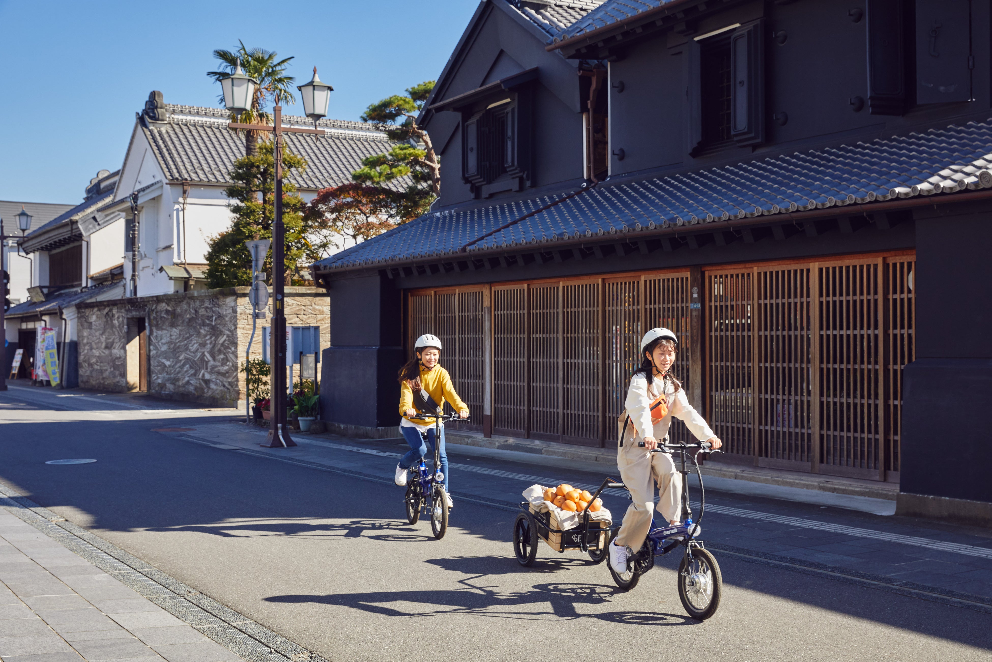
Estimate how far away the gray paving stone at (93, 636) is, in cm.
551.6
